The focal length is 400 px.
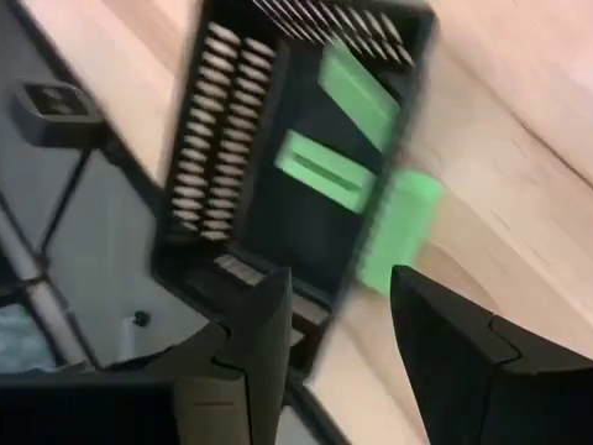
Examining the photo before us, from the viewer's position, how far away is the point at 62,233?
1.93 meters

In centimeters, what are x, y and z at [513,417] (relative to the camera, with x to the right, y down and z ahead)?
(3.0, 2.7, 5.5)

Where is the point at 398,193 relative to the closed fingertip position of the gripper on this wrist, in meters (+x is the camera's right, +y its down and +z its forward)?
(0.034, -0.032, 0.080)

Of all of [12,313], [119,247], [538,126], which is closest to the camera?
[538,126]

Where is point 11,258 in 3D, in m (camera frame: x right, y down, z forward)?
(-1.531, 0.196, 2.204)

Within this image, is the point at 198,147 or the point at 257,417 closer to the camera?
the point at 257,417

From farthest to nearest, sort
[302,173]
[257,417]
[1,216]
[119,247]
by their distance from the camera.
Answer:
1. [1,216]
2. [119,247]
3. [302,173]
4. [257,417]

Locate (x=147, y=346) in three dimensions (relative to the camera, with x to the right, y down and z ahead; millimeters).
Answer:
(-608, 507, 1666)

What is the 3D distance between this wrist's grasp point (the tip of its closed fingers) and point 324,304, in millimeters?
120

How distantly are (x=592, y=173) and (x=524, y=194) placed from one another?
0.99 inches

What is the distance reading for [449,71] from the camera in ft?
0.58

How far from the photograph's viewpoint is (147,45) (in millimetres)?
282

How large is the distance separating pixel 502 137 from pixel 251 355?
6.04 inches

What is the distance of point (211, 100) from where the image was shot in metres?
0.21

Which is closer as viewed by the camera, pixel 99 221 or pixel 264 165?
pixel 264 165

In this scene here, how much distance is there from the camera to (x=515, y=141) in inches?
6.53

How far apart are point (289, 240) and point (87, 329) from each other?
6.541ft

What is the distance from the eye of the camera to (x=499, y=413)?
5.8 centimetres

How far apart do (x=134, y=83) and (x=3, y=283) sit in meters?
2.28

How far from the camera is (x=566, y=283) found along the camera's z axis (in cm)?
16.2

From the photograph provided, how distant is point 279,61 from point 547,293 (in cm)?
17.5

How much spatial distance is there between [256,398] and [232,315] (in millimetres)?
18

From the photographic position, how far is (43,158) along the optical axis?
195.8 centimetres

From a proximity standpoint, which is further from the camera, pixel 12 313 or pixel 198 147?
pixel 12 313

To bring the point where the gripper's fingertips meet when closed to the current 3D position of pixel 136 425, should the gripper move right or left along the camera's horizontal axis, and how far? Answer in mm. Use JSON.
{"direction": "left", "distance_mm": 28}

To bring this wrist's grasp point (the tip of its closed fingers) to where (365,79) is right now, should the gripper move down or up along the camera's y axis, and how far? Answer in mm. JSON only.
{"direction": "up", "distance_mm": 78}

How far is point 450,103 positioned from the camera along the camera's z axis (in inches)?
7.03
